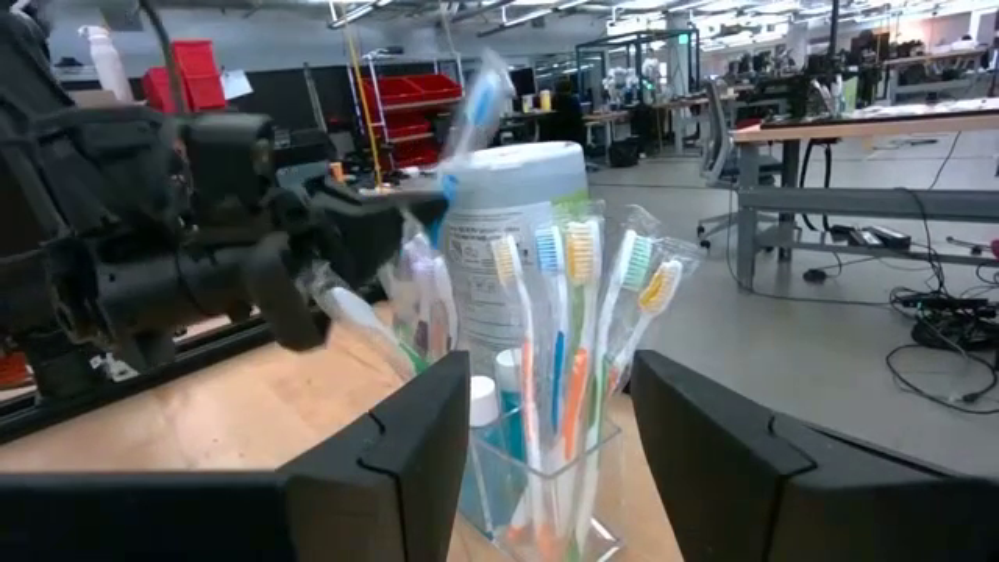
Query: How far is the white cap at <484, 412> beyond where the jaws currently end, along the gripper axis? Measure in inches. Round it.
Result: In the gripper's forward direction, the gap from the tips to the white cap at <484, 412> measures 6in.
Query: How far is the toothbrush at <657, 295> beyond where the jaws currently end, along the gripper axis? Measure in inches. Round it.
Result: In the gripper's forward direction, the gap from the tips to the toothbrush at <657, 295> measures 6in.
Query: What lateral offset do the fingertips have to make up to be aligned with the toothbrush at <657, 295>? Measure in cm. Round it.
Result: Lining my fingers up with the toothbrush at <657, 295> takes a sideways move of 7cm right.
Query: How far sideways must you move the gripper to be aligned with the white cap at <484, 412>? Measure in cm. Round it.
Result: The off-center distance of the white cap at <484, 412> from the gripper centerline is 2cm left.
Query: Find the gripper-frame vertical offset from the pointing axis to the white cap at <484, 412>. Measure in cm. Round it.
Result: The up/down offset of the white cap at <484, 412> from the tool axis, in the tool frame, is 11cm down.
